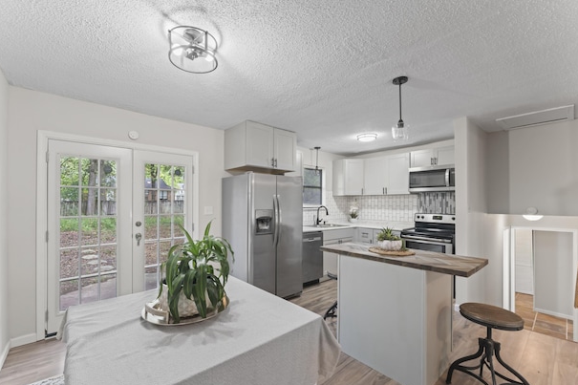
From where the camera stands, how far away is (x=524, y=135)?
3713 millimetres

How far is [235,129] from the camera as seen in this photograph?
368 cm

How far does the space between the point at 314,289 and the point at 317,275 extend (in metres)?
0.27

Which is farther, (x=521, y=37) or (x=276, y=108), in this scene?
(x=276, y=108)

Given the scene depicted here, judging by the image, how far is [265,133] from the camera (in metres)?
3.69

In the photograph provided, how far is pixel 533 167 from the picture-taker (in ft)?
12.0

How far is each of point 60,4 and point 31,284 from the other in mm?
2479

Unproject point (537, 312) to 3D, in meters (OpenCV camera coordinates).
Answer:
(4.27, 2.07, 4.69)

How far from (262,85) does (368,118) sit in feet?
5.05

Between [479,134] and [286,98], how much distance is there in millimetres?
2774

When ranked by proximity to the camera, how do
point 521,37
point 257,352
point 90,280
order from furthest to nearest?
point 90,280, point 521,37, point 257,352

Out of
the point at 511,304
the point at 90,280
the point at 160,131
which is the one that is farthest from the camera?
the point at 511,304

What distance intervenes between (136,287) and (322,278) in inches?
110

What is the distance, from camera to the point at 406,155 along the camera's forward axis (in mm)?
4684

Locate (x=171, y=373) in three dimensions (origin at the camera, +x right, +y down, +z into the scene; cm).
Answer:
(-40, 61, 90)

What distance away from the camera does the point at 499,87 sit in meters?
2.48

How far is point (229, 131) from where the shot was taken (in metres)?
3.80

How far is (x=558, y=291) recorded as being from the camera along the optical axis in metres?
4.50

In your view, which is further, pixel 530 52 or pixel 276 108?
pixel 276 108

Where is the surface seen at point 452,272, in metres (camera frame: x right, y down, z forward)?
(1.04, 0.51, 1.73)

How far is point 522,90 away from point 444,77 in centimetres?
88

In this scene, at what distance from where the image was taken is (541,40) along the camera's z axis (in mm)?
1765

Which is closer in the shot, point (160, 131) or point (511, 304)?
point (160, 131)
